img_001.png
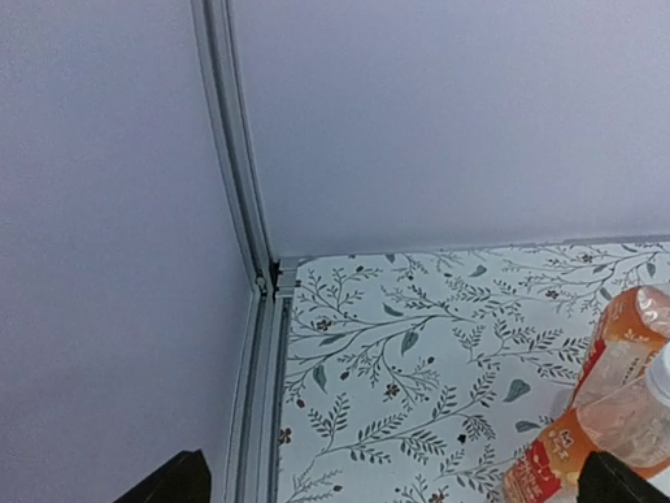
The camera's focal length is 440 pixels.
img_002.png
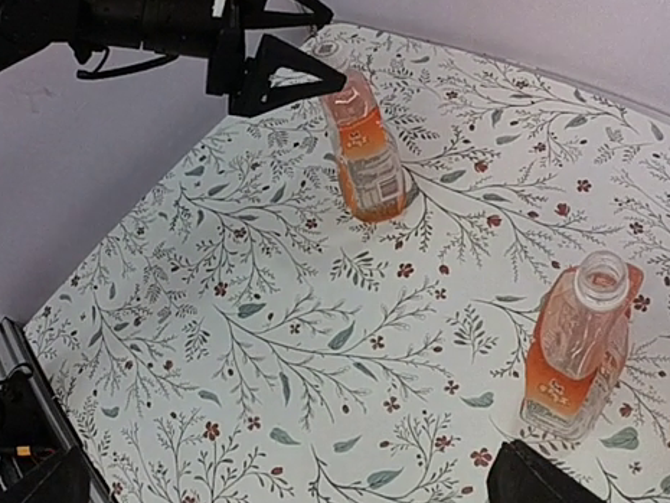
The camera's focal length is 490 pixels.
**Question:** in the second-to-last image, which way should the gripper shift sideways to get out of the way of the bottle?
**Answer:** Left.

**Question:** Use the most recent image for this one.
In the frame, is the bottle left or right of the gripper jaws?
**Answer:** Right.

